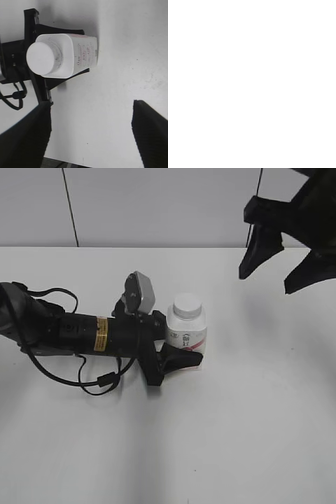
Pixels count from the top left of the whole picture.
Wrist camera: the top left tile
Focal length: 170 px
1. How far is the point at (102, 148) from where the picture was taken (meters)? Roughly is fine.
Approx. 0.34 m
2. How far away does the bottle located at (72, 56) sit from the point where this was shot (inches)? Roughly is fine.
Approx. 8 in
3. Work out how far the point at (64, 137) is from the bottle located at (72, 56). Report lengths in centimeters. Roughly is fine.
Approx. 22 cm
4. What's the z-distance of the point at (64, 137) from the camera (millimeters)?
Approx. 370 mm
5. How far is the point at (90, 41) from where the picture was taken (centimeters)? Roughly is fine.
Approx. 26 cm
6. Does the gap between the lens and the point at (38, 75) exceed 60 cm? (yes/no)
No
